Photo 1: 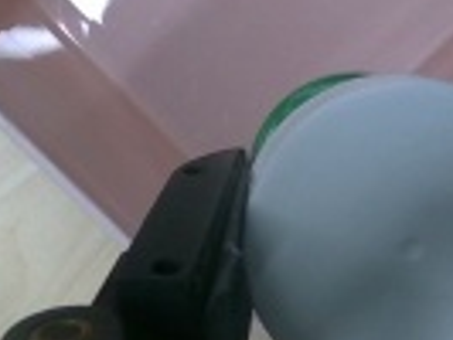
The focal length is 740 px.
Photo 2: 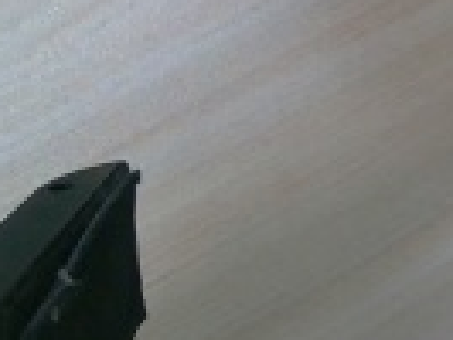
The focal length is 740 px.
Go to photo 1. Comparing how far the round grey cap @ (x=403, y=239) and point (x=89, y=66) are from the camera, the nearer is the round grey cap @ (x=403, y=239).
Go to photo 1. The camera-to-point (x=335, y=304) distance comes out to 9 cm.
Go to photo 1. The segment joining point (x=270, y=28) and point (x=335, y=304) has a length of 22 cm.
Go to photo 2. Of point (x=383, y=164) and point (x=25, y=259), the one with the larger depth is point (x=383, y=164).
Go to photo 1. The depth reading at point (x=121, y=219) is 18 cm.
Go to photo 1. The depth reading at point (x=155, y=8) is 29 cm.
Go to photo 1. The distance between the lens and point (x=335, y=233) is 9 cm.
